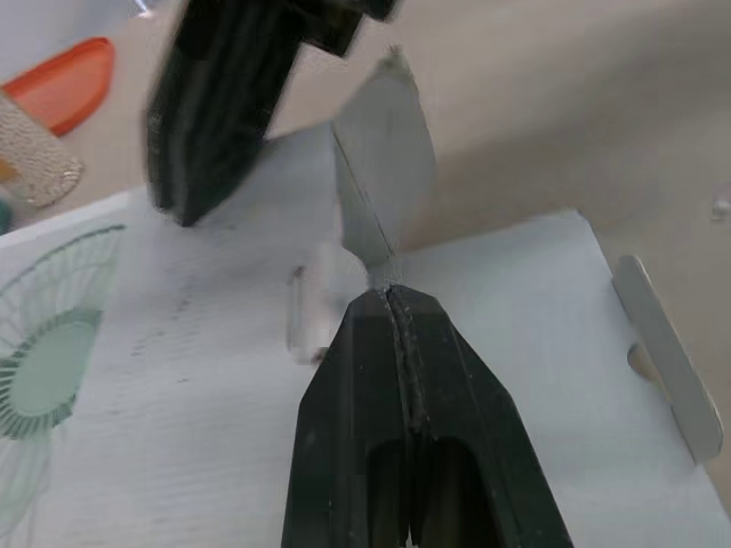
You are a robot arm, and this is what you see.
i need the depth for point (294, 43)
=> The camera is 13.6 centimetres from point (294, 43).
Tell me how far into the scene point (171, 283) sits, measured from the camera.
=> Somewhere near 14.3 centimetres.
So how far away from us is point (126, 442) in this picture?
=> The camera is 11.5 centimetres from point (126, 442).
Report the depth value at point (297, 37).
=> Around 13.5 centimetres.
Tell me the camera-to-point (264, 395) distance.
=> Depth: 10.8 centimetres.
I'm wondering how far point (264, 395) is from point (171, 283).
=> About 5.8 centimetres.
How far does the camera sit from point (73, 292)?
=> 16.3 centimetres or so.
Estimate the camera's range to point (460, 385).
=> 6.4 centimetres or so.
